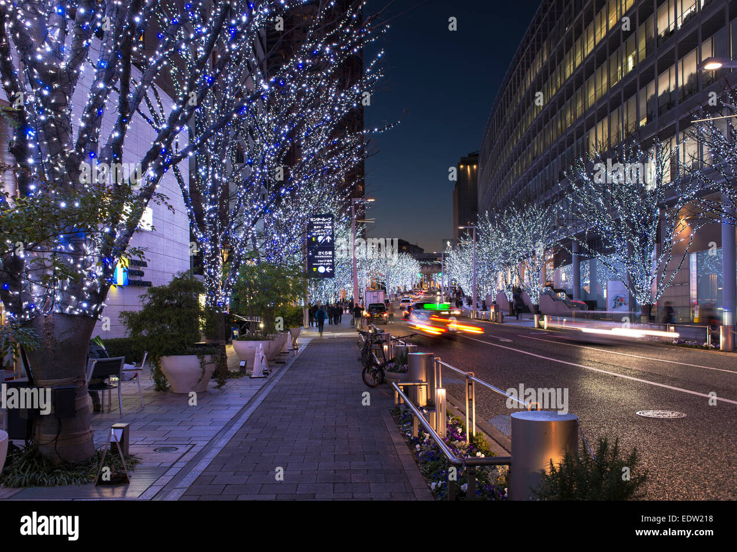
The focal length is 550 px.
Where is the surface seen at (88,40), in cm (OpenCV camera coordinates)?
(-334, -281, 660)

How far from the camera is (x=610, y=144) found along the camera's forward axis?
127 ft

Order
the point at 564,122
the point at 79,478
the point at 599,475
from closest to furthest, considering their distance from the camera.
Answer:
the point at 599,475
the point at 79,478
the point at 564,122

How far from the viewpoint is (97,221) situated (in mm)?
5234

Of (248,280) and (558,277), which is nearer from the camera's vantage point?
(248,280)

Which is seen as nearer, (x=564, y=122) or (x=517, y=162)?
(x=564, y=122)

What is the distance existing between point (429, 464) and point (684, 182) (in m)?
29.0

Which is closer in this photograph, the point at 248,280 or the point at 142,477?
the point at 142,477

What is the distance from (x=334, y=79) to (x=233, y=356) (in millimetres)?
10766

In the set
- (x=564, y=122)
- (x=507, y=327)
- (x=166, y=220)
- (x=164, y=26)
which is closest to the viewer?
(x=164, y=26)

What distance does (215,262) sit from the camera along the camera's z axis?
46.3 feet

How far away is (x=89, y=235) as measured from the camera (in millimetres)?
5686

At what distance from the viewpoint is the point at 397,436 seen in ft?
25.7

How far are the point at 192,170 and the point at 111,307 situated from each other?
1279cm

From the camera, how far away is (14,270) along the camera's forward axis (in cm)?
590

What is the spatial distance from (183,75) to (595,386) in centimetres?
1483

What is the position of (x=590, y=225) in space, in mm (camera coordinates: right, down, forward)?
(14168, -3242, 35452)

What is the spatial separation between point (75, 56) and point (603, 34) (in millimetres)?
44006

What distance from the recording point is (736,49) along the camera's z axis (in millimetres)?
26275

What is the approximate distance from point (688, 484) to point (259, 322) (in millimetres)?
16160

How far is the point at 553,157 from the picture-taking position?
2116 inches

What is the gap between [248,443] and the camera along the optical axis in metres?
7.43

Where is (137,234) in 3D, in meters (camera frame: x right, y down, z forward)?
(-8.65, -1.55, 20.71)
